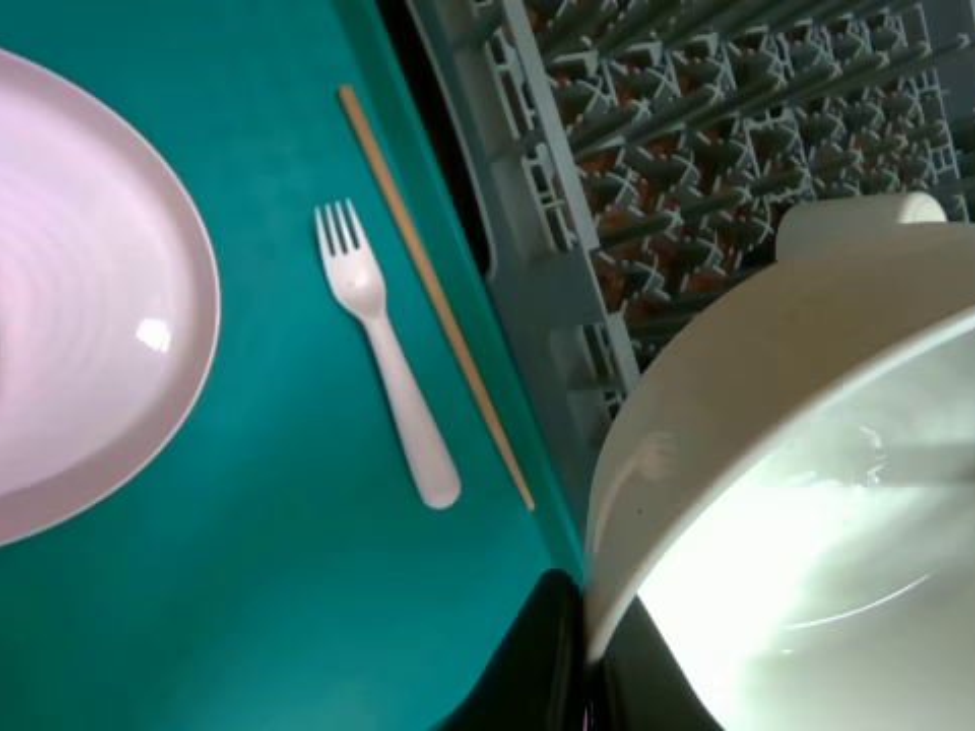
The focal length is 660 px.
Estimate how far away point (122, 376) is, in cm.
26.9
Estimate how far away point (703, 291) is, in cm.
42.3
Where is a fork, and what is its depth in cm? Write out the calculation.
Location: (350, 264)
Opposite edges: (328, 206), (442, 509)
Apparent size = √((442 − 328)² + (509 − 206)²) = 324 px
Real size ≈ 16.0 cm
Distance from the camera = focal length × real size ÷ apparent size = 660 × 16.0 ÷ 324 = 32.6 cm
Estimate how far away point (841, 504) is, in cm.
13.7
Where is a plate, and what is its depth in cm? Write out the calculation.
Location: (61, 202)
Opposite edges: (76, 88), (76, 512)
Apparent size = 512 − 88 = 424 px
Real size ≈ 16.3 cm
Distance from the camera = focal length × real size ÷ apparent size = 660 × 16.3 ÷ 424 = 25.4 cm
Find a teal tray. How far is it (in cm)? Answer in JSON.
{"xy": [261, 597], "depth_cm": 30.0}
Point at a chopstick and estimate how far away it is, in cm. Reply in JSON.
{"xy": [350, 102], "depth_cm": 32.1}
